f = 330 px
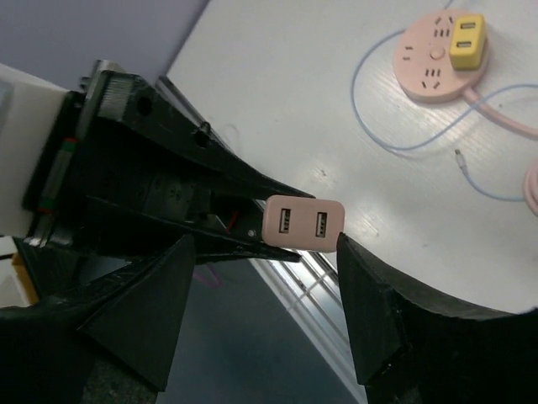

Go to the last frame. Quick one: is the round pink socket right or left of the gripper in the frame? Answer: right
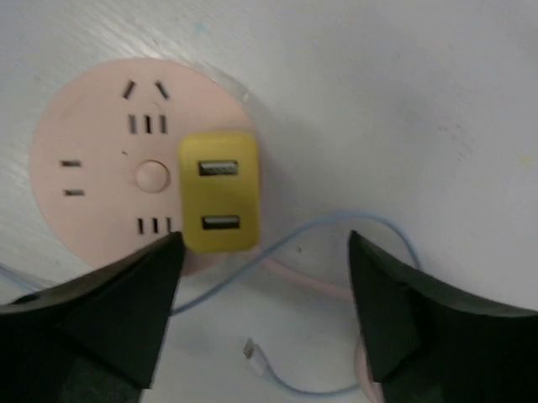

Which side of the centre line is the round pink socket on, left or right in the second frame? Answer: left
